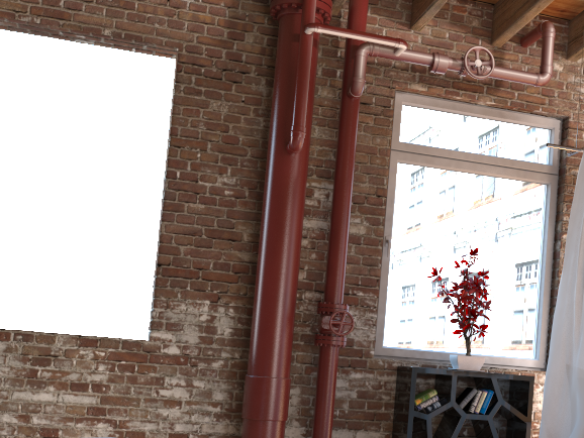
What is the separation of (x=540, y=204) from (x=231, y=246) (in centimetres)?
221

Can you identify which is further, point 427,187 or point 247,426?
point 427,187

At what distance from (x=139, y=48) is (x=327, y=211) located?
5.07ft

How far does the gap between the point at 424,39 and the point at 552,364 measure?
8.28 feet

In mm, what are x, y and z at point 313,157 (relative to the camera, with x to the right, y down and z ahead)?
(142, -389, 5801)

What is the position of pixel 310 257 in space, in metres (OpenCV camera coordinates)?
(0.12, 0.25, 5.70)

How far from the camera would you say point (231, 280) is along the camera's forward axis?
5588 mm

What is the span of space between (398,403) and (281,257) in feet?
4.03

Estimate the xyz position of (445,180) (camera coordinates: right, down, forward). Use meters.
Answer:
(1.04, -0.27, 6.06)

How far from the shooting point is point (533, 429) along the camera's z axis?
5.85 meters

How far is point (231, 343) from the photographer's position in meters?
5.53

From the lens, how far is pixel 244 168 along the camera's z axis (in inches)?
225

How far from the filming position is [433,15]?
5813 millimetres

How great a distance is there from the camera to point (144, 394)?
212 inches

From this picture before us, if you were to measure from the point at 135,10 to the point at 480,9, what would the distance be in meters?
2.29

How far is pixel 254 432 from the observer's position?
5198 millimetres

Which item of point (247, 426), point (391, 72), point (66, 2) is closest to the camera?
point (247, 426)

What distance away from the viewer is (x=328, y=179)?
5798 millimetres

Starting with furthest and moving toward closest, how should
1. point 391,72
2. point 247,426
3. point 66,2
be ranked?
point 391,72
point 66,2
point 247,426

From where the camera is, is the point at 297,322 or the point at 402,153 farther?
the point at 402,153

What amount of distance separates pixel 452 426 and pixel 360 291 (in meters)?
1.05

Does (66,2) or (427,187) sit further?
(427,187)

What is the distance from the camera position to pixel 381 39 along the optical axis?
5391mm
